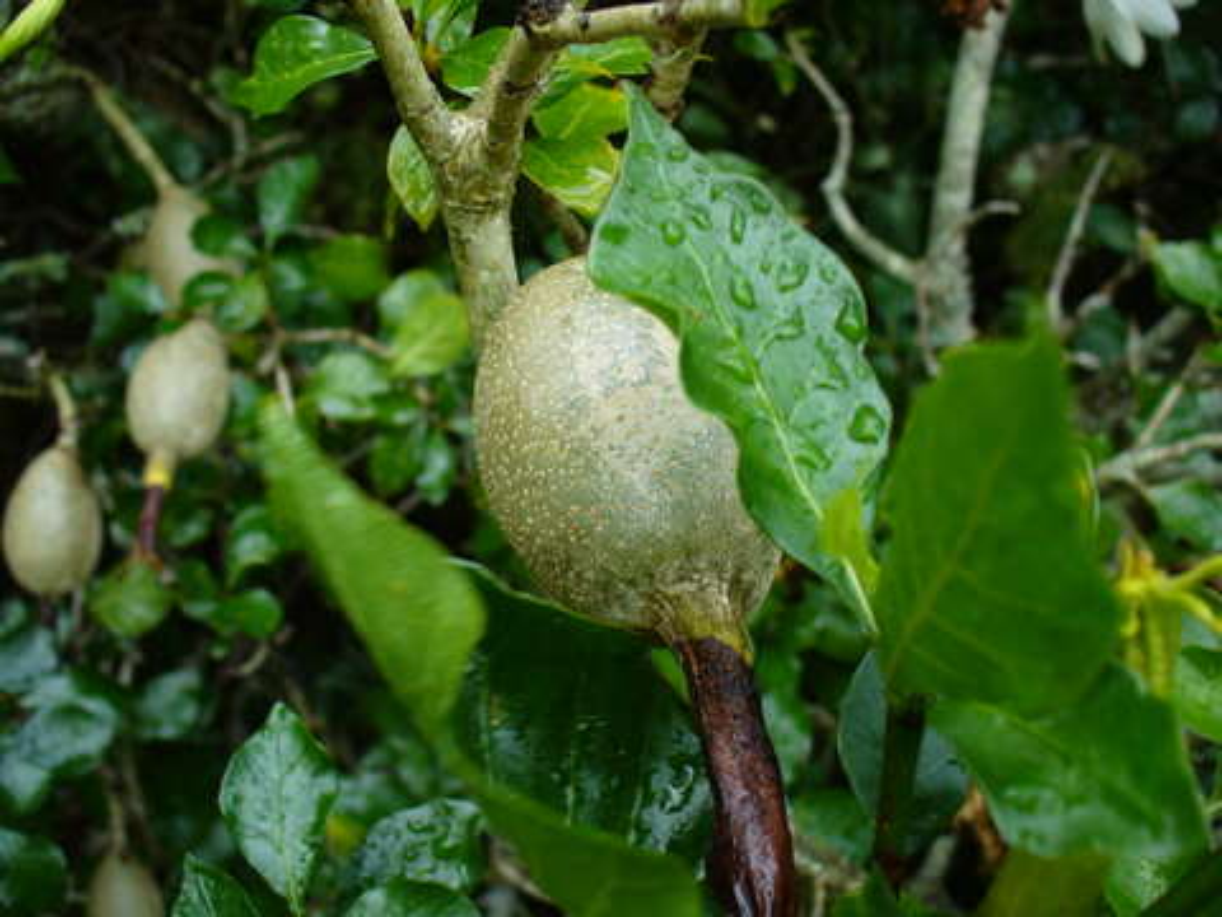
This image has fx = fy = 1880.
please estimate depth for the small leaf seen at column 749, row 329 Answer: About 12.6 inches
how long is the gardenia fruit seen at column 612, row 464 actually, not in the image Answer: About 2.8 inches
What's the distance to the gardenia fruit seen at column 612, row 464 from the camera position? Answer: About 12.6 inches
